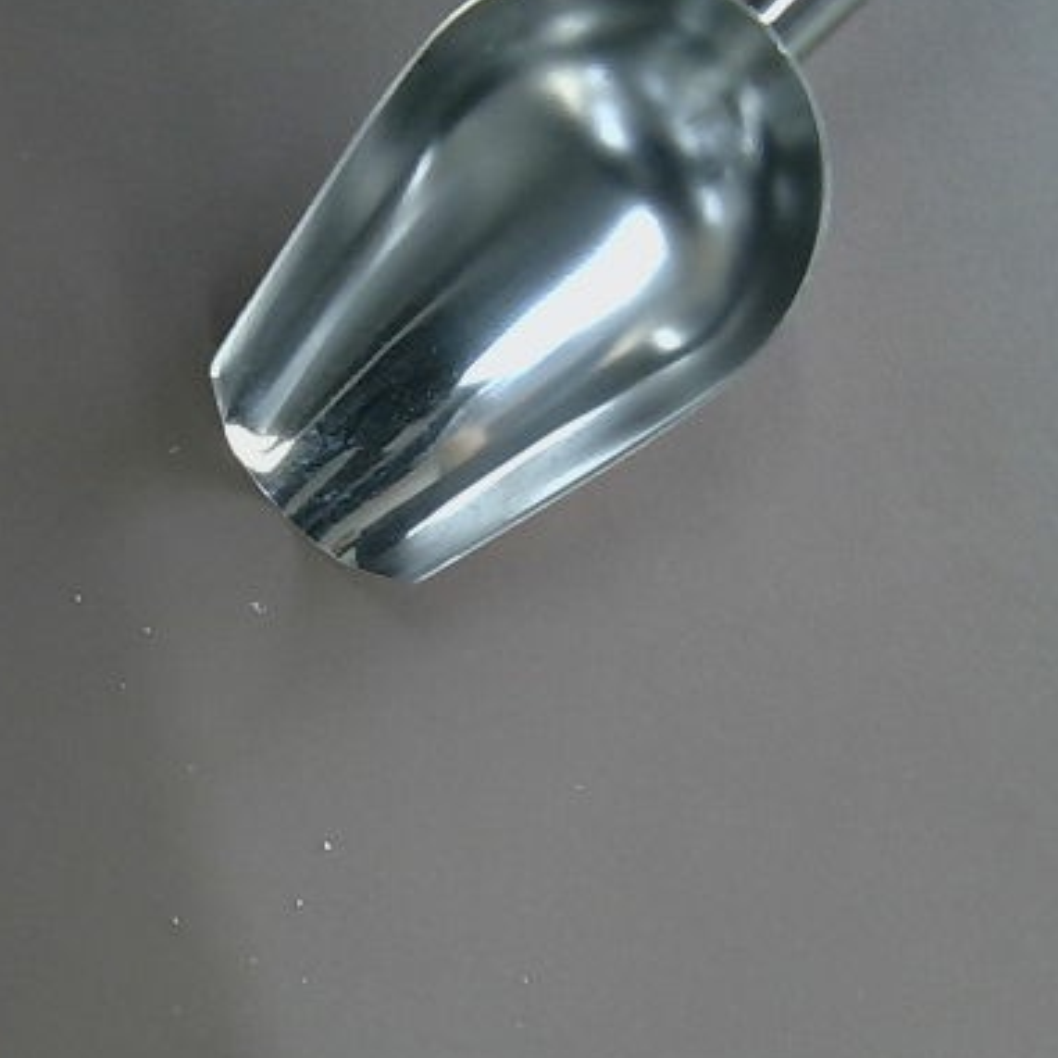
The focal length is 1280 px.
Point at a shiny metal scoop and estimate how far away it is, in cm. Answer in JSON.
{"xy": [565, 226], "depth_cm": 28.4}
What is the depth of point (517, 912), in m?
0.324
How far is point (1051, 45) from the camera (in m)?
0.306
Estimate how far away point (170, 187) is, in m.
0.306
